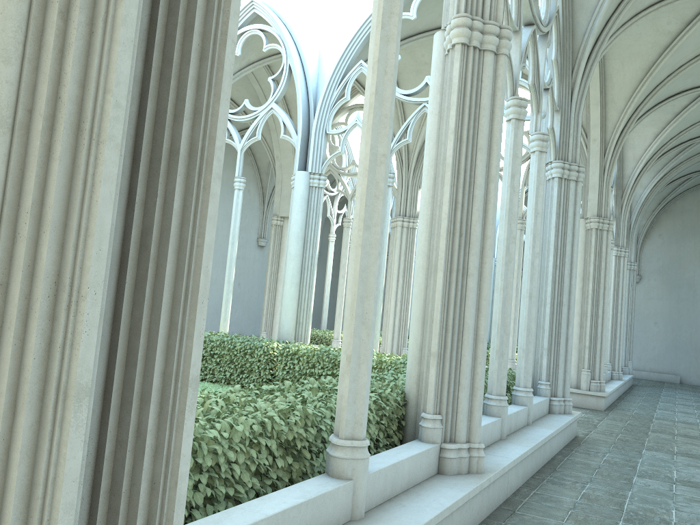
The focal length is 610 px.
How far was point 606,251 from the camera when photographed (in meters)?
13.2

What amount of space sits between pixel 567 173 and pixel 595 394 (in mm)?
5704

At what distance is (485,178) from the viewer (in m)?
5.03

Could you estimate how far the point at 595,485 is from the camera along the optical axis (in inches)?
246

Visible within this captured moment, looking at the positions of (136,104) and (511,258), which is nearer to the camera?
(136,104)

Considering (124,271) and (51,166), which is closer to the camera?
(51,166)

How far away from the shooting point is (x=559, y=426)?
7.63 metres

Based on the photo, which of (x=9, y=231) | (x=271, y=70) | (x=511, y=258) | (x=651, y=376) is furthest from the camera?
(x=651, y=376)

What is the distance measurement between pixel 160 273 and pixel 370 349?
1890mm

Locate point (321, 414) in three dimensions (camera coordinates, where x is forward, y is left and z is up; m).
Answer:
(3.99, 0.19, -1.00)

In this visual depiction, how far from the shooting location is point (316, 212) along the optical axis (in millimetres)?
11327

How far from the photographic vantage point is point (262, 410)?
3856mm

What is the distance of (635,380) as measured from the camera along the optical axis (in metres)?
22.7

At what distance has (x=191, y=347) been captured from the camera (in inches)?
75.2

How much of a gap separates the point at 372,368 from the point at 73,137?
7.97 meters

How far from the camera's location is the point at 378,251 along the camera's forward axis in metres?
3.63

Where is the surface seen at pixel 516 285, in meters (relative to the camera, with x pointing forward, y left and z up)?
(13.97, -3.83, -0.53)

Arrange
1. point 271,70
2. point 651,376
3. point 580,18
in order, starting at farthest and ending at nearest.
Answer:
point 651,376 → point 271,70 → point 580,18

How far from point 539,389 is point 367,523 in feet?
19.6

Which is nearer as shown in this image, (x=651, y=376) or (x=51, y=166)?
(x=51, y=166)

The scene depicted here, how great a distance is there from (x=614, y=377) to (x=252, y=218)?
13.5 meters

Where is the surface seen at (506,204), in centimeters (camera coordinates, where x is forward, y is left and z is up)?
(660, -171, 64)

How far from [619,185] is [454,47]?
1387 cm
